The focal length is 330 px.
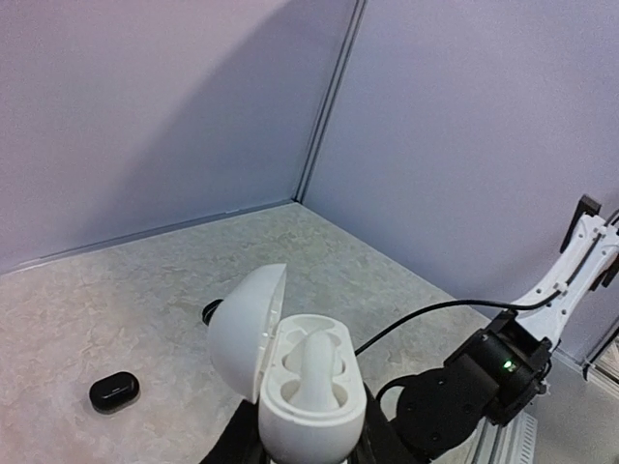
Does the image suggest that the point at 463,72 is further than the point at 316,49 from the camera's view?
No

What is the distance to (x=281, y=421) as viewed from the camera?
57 millimetres

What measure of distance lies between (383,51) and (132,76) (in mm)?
666

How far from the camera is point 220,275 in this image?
60.6 centimetres

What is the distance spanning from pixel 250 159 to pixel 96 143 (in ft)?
1.353

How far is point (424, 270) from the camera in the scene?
88.6cm

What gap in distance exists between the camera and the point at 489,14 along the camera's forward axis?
624 mm

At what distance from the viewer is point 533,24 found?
0.566 meters

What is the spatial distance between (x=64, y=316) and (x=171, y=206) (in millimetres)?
362

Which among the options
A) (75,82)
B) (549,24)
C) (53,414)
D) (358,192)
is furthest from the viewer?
(358,192)

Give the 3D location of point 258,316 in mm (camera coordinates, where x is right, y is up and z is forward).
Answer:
(-11, -21, 74)

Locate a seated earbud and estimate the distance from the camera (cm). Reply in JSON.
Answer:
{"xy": [314, 361], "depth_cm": 7.0}

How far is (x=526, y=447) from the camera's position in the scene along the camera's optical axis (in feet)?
1.274

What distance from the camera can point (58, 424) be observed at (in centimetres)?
25.5

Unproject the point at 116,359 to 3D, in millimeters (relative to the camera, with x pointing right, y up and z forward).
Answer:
(-256, -177, 369)

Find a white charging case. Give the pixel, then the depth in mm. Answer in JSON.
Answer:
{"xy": [309, 407], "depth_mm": 59}

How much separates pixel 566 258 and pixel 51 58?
0.719 metres

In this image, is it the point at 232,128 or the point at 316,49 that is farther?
the point at 316,49

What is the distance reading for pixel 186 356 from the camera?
0.419 metres
